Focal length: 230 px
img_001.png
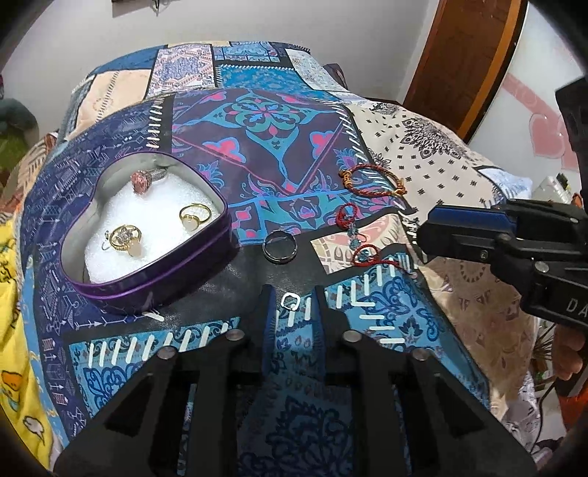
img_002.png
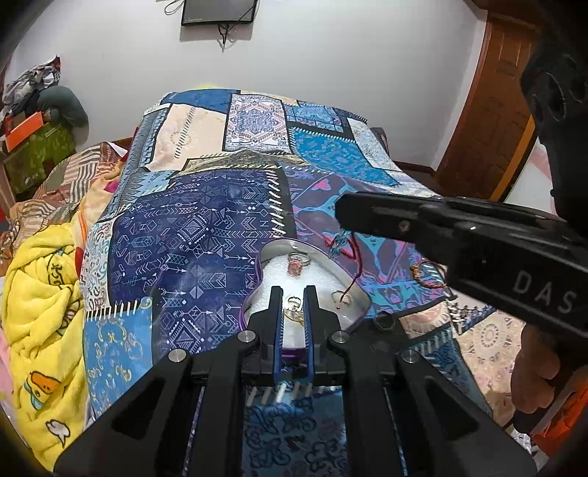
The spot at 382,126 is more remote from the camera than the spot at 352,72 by 0.368 meters.
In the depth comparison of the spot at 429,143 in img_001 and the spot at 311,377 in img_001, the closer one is the spot at 311,377 in img_001.
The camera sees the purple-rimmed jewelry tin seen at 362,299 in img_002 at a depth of 0.167 meters.
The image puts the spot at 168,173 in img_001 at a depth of 0.126 meters.
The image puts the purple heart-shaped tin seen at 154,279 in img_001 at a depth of 0.086 meters.
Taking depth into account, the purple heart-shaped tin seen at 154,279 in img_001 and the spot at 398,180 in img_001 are 0.216 meters apart.
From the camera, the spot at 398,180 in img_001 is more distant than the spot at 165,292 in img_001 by 0.107 meters.
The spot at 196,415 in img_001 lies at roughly 0.041 meters from the camera.
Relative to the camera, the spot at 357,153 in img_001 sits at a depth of 0.217 meters.
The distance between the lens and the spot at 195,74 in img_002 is 0.961 meters.
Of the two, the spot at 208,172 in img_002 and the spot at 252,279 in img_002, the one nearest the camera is the spot at 252,279 in img_002.
